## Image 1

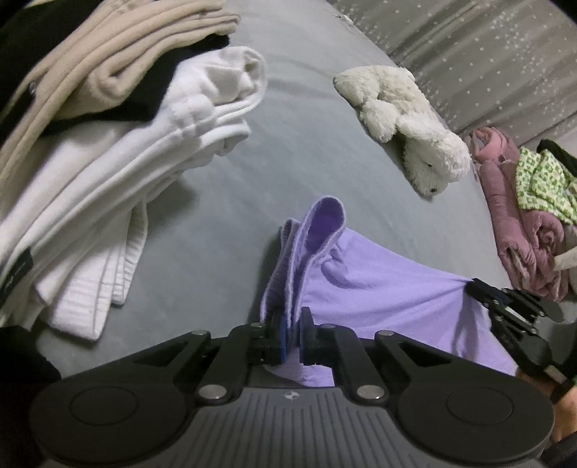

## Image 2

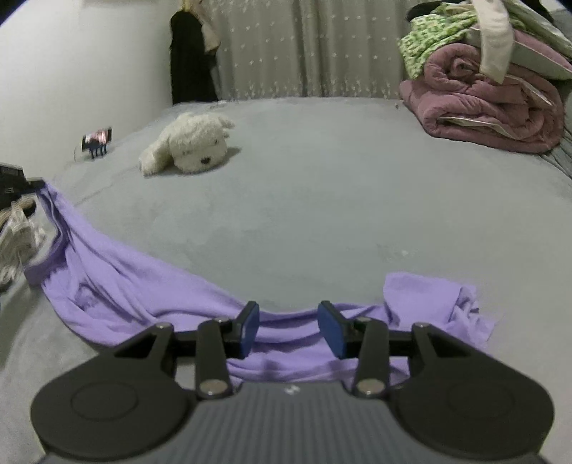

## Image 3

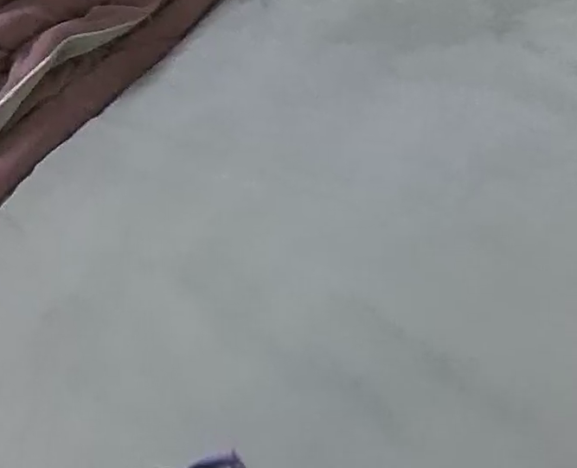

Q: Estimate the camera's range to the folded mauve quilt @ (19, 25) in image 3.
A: The depth is 0.54 m.
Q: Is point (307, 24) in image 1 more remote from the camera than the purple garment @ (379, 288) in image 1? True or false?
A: true
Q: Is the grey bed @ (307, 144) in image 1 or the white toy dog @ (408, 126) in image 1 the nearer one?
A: the grey bed
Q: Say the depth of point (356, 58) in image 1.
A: Somewhere near 0.58 m.
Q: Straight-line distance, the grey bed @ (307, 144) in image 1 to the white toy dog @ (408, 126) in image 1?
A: It comes to 0.21 m.
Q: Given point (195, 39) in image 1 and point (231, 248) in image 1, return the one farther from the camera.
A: It would be point (231, 248) in image 1.
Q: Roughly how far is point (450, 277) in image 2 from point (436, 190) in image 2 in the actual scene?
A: roughly 0.21 m
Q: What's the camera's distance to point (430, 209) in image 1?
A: 0.42 m from the camera.
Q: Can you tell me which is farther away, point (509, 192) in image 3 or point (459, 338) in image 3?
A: The farther one is point (509, 192) in image 3.
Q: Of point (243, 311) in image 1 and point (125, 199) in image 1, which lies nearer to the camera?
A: Point (125, 199) in image 1, I think.
